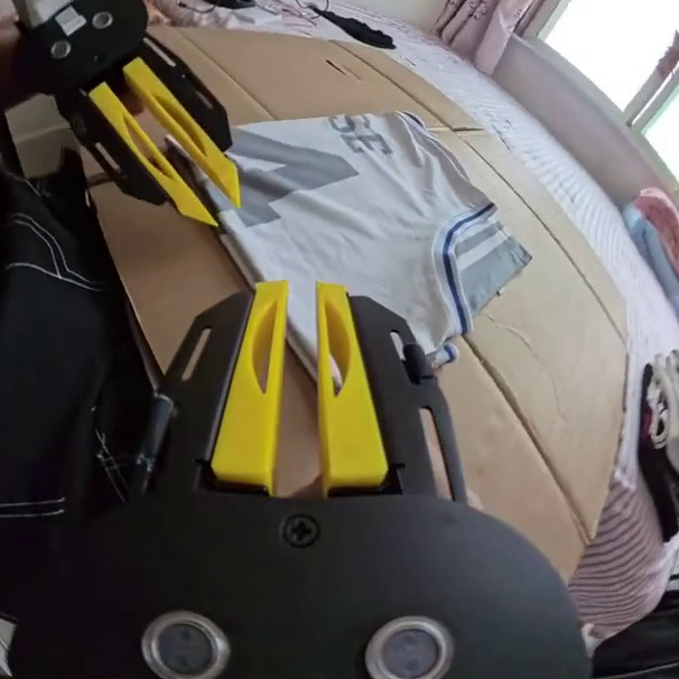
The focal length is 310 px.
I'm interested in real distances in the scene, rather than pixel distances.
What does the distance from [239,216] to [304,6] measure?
5.637ft

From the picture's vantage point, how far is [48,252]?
21.5 centimetres

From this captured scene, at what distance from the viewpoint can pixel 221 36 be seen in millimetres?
558

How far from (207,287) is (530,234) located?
76.1 cm

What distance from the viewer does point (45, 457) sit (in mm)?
162

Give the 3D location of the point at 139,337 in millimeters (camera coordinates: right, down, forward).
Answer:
(-183, 4, 254)

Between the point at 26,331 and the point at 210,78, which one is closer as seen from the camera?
the point at 26,331

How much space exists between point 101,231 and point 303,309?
249 mm

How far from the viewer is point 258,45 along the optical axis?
598 mm

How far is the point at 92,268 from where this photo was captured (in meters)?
0.261

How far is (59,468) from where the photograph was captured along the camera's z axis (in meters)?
0.173

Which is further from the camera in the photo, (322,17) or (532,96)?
(532,96)

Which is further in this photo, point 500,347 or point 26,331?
point 500,347

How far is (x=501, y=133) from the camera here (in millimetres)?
1205

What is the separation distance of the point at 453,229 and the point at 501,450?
0.334 meters

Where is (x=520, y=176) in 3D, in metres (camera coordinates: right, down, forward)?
(0.631, -0.519, 0.879)

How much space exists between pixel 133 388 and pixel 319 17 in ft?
5.944

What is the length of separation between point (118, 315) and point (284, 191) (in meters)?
0.260

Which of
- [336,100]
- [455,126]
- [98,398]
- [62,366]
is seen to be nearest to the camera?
[62,366]

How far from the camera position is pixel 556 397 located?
0.476 metres

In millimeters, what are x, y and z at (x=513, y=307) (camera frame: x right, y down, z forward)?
(307, -47, 509)

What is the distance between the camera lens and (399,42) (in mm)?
1348

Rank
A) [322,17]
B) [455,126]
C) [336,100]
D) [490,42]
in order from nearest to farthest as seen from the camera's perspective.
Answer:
[336,100] < [455,126] < [322,17] < [490,42]
